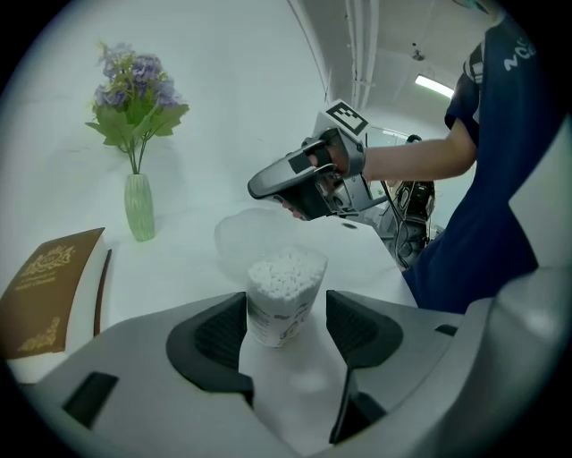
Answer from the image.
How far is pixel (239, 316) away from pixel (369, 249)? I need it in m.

~0.355 metres

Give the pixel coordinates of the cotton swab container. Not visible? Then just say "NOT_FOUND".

(284, 291)

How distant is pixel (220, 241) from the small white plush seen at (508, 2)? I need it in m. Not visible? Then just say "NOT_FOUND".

NOT_FOUND

